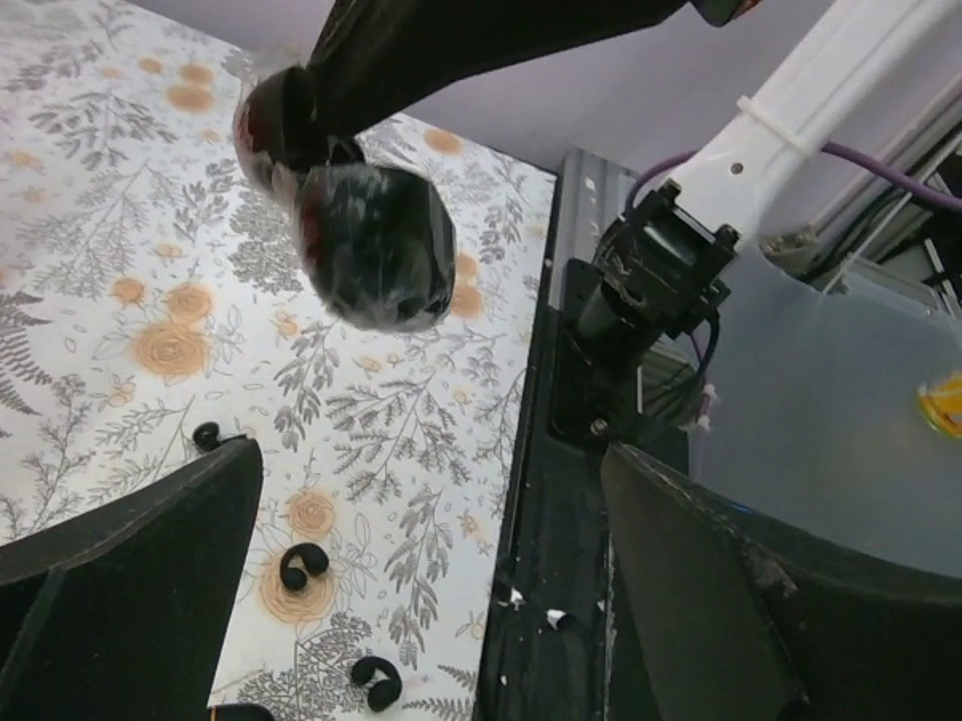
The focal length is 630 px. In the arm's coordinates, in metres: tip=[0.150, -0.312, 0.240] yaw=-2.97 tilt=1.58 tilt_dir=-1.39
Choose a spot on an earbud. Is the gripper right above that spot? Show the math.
Earbud: at (314, 558)
Going straight down, the gripper lands at: (304, 685)
Error right in the image ≈ -0.005 m
Error up in the image ≈ 0.061 m
Image right, in the arm's axes = (cos(yaw), sin(yaw)) = (cos(-2.97), sin(-2.97)) = (-0.985, -0.171)
Image up, in the arm's axes = (-sin(yaw), cos(yaw)) = (0.171, -0.985)
Move = error right · image right + error up · image up = -0.005 · (-0.985, -0.171) + 0.061 · (0.171, -0.985) = (0.015, -0.059) m
Target = tip + move = (0.150, -0.312) + (0.015, -0.059) = (0.165, -0.371) m
Length of the move = √(0.015² + (-0.059)²) = 0.061 m
Lined up (within 0.02 m)? 0.061 ≥ 0.02, so no
